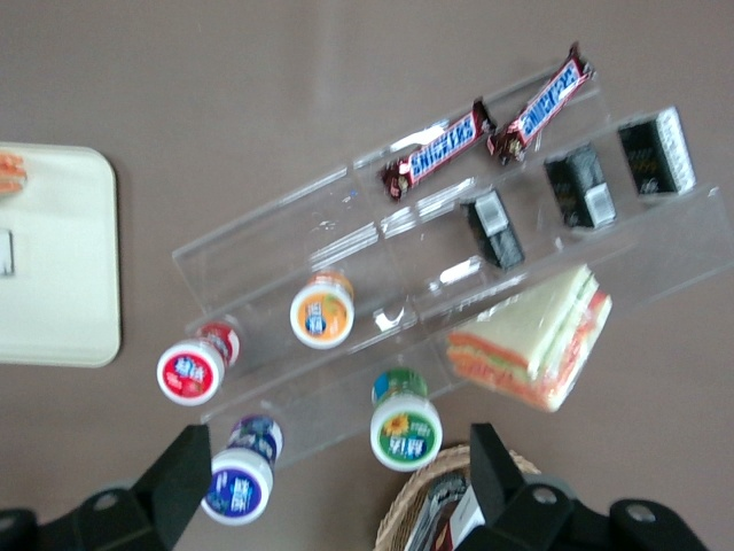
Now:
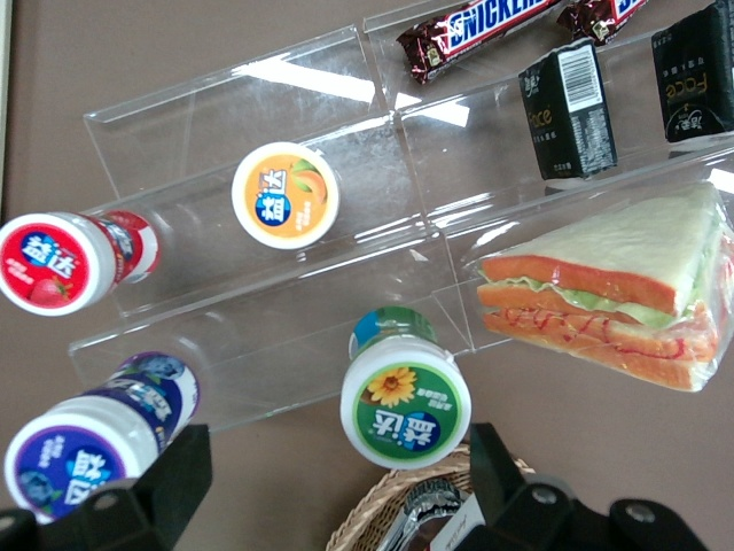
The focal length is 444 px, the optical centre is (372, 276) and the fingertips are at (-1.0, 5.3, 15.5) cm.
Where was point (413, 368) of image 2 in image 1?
[407, 413]
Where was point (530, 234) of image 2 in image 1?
[476, 310]
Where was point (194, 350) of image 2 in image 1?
[276, 410]
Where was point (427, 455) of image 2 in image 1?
[422, 459]
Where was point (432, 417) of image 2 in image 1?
[421, 437]
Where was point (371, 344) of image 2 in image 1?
[383, 399]
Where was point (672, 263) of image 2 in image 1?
[532, 344]
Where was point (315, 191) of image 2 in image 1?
[339, 310]
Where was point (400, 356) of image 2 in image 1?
[399, 407]
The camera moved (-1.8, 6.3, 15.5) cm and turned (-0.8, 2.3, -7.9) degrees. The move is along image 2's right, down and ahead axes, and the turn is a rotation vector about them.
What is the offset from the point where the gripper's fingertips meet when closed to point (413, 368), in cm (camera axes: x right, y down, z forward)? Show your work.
Same point in image 1: (407, 413)
Lens distortion: small
Without the rotation = (407, 413) rotated by (0.8, -2.3, 7.9) degrees = (370, 408)
Shift in x = 370 - 413 = -43 px
Pixels from centre = 370 - 372 = -2 px
Depth = (focal length * move right - pixels from centre * move ahead) / shift = (444 * (-1.8) - (-2) * 15.5) / (-43) = (-799.2 - (-31)) / (-43) = -768.2 / (-43) = 17.9 cm
Right of the camera = (x - centre x) * depth / focal length = (413 - 372) * 17.9 / 444 = 1.7 cm
Down from the camera = (y - centre y) * depth / focal length = (368 - 276) * 17.9 / 444 = 3.7 cm
From the fingertips = (right, down, depth) - fingertips = (1.7, 3.7, 17.9) - (-1.0, 5.3, 15.5) = (2.7, -1.6, 2.4) cm
Between the fingers? no
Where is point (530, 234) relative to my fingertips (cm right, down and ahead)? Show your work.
Same point in image 1: (476, 310)
Lens distortion: small
Without the rotation = (476, 310) rotated by (0.8, -2.3, 7.9) degrees = (452, 316)
Shift in y = 316 - 234 = 82 px
Pixels from centre = 316 - 276 = 40 px
Depth = (focal length * move down - pixels from centre * move ahead) / shift = (444 * 6.3 - 40 * 15.5) / 82 = (2797.2 - 620) / 82 = 2177.2 / 82 = 26.6 cm
Right of the camera = (x - centre x) * depth / focal length = (530 - 372) * 26.6 / 444 = 9.5 cm
Down from the camera = (y - centre y) * depth / focal length = (234 - 276) * 26.6 / 444 = -2.5 cm
From the fingertips = (right, down, depth) - fingertips = (9.5, -2.5, 26.6) - (-1.0, 5.3, 15.5) = (10.5, -7.8, 11.1) cm
Between the fingers? no
